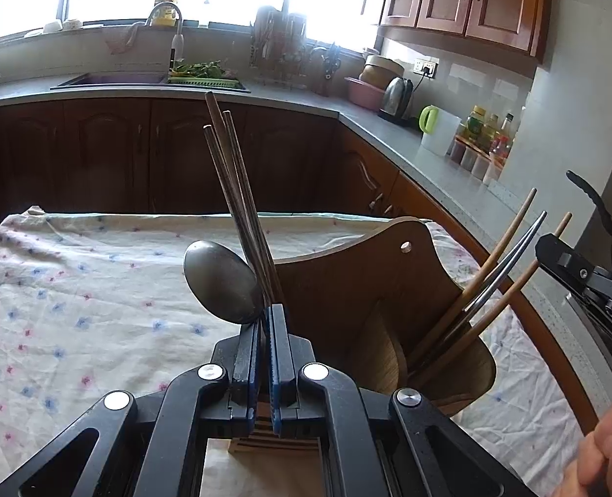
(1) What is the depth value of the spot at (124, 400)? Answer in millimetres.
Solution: 60 millimetres
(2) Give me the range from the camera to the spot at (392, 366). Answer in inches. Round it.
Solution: 6 inches
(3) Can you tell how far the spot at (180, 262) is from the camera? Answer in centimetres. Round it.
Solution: 33 centimetres
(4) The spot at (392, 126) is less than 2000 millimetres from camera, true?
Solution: yes
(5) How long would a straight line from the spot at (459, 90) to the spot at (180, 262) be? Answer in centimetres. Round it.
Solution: 142 centimetres
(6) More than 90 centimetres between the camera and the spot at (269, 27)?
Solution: yes
